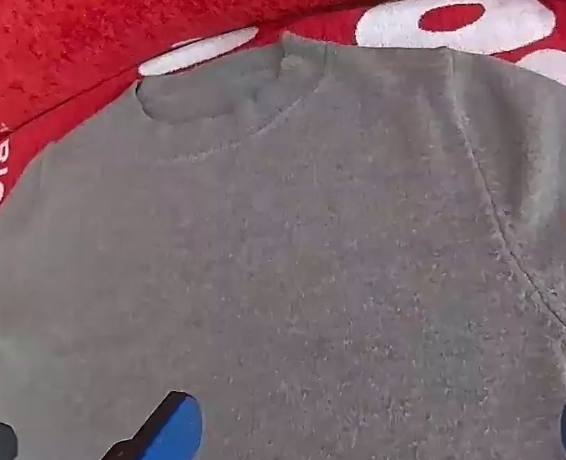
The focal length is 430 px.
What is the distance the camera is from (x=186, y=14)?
26.3cm

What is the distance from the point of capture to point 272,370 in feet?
0.641

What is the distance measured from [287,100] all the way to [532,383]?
204 mm

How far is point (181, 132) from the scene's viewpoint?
28.0cm

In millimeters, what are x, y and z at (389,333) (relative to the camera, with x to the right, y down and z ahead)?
(46, 46, 180)

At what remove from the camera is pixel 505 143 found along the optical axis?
0.616 feet

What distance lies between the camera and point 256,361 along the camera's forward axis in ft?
0.658

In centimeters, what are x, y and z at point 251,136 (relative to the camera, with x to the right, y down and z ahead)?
(-2.0, -5.6, 25.4)

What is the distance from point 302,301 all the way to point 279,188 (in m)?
0.064

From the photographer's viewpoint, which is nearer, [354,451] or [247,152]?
[354,451]

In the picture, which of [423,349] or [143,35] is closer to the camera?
[423,349]

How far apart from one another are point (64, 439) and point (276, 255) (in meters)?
0.193

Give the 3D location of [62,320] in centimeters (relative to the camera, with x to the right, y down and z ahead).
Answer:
(-15.8, 5.8, 26.7)

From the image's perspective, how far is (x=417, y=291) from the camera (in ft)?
0.599

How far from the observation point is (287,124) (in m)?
0.247

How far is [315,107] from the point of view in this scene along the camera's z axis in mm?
244

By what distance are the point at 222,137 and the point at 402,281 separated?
0.144 m

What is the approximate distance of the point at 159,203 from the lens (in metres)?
0.261

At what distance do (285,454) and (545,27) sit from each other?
0.283 metres

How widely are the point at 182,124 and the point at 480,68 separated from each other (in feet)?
0.630
